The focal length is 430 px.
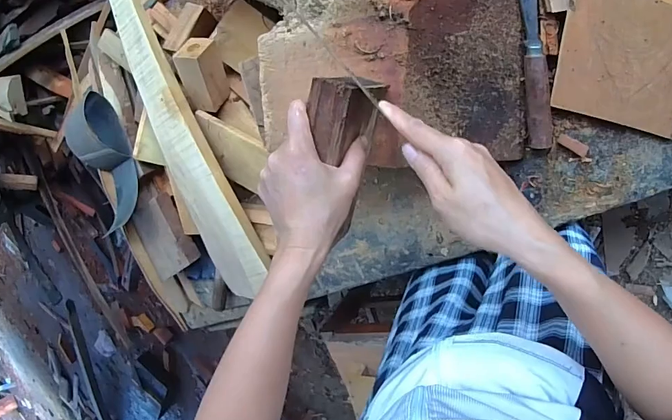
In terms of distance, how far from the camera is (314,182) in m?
0.353

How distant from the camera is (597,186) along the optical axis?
51.1 cm

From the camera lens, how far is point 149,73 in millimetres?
590

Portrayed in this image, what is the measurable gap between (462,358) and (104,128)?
69.0cm

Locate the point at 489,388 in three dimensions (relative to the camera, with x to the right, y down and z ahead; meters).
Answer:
(0.130, 0.156, 0.328)

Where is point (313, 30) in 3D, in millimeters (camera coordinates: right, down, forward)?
(-30, -199, 440)

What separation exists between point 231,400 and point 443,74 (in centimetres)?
38.4

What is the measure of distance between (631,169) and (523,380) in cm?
36.4

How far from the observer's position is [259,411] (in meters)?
0.306

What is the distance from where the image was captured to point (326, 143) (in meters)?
0.363

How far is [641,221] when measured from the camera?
0.995 metres

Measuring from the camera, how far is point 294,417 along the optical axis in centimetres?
184.3

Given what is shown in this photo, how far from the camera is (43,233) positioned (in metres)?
2.343

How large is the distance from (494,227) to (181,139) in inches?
20.18

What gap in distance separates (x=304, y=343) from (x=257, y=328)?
1373mm

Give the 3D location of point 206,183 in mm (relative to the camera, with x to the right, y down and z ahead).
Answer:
(-208, -44, 658)

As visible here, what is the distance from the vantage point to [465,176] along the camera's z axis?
28.8 cm

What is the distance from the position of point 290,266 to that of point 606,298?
24.6 cm
